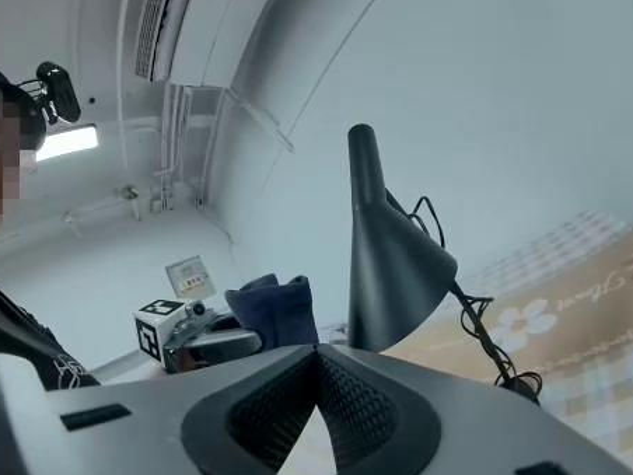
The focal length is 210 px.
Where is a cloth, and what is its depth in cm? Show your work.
Position in the image: (266, 307)
Edge pixels: (235, 317), (311, 306)
Size in the image = √((311 − 235)² + (317 − 306)²) = 77 px
True size ≈ 8.5 cm
Distance = focal length × true size / size in the image = 210 × 8.5 / 77 = 23.2 cm
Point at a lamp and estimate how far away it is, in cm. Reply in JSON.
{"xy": [399, 275], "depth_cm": 18.3}
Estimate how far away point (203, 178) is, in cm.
262.8
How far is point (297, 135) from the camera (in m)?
1.46
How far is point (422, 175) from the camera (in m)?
0.95
